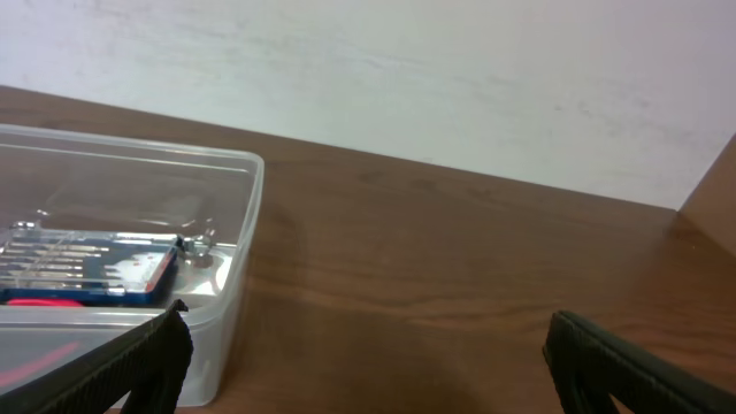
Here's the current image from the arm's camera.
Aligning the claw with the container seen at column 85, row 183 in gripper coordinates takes 248 millimeters to the left and 47 millimeters down.
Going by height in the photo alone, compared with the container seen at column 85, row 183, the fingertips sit lower.
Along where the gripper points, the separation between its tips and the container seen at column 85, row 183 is 231 millimeters.
